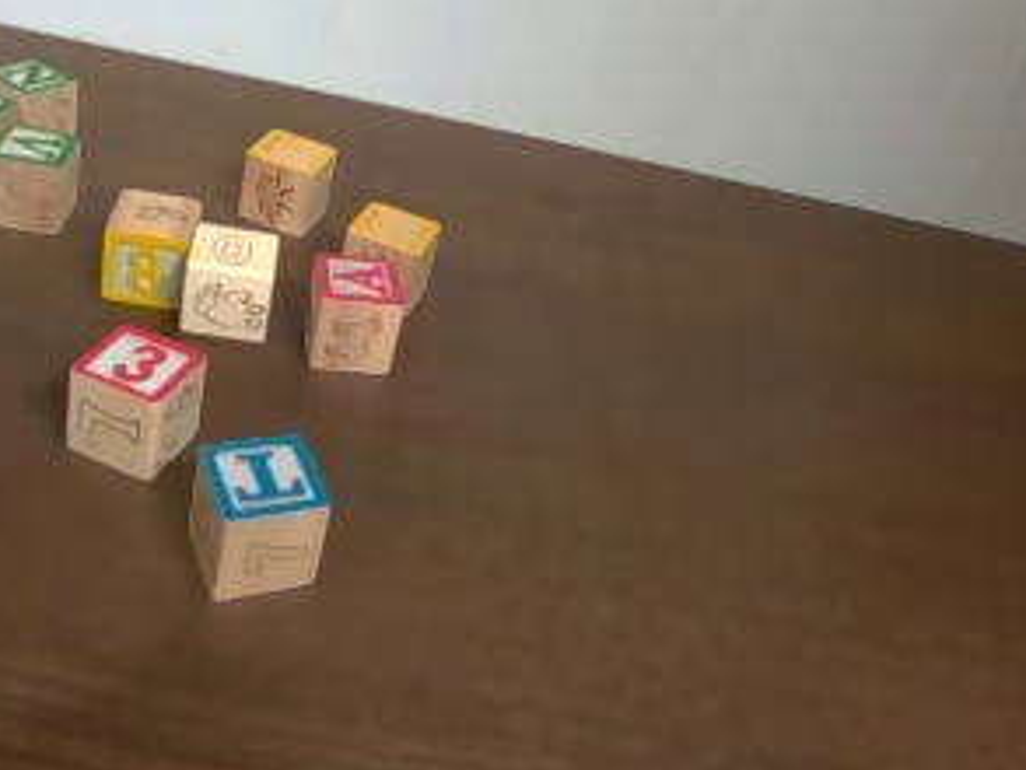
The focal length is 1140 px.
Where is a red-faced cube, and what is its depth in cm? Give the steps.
Location: (141, 376)
Edge pixels: (108, 468), (158, 336)
Span in pixels = √((158 - 108)² + (468 - 336)²) = 141 px
Real span ≈ 4.1 cm
Distance = focal length · real span / span in pixels = 1140 · 4.1 / 141 = 33.1 cm
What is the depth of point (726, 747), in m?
0.305
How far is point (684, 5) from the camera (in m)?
0.595
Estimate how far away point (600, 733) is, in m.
0.300
